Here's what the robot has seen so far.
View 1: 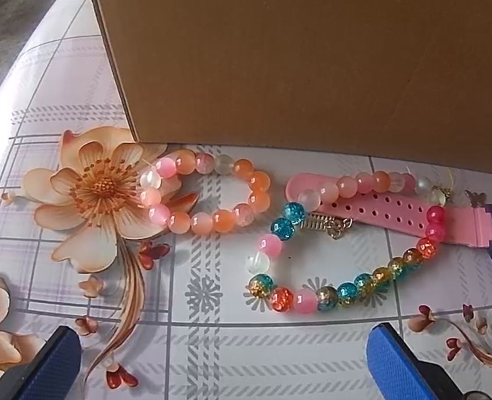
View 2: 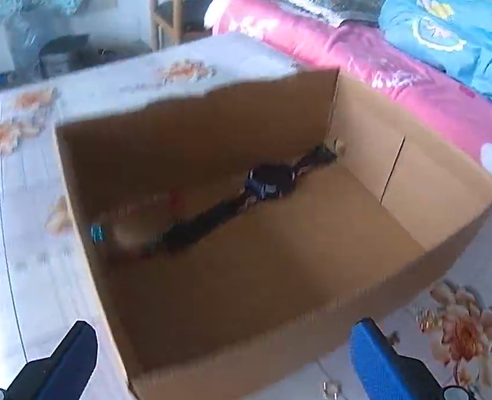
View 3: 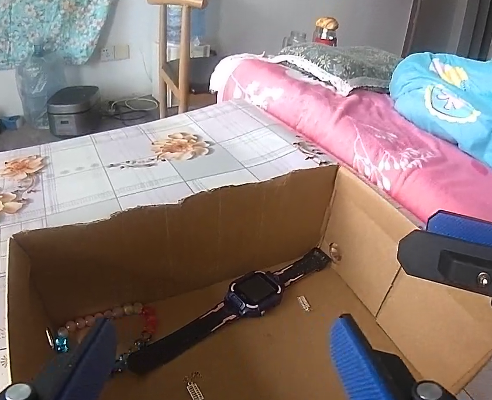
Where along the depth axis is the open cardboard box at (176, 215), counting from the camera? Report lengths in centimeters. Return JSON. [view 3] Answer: {"value_cm": 28.4}
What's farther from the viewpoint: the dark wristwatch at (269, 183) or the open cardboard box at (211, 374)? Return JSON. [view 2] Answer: {"value": "dark wristwatch"}
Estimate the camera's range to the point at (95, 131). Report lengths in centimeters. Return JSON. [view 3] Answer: {"value_cm": 167.1}
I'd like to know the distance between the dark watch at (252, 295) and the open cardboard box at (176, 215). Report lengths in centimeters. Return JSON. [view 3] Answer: {"value_cm": 10.5}
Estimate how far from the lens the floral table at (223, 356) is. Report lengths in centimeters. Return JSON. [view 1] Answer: {"value_cm": 13.3}
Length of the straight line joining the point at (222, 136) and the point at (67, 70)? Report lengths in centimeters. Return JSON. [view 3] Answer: {"value_cm": 160.3}
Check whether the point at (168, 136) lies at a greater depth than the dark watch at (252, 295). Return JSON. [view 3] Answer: {"value": true}
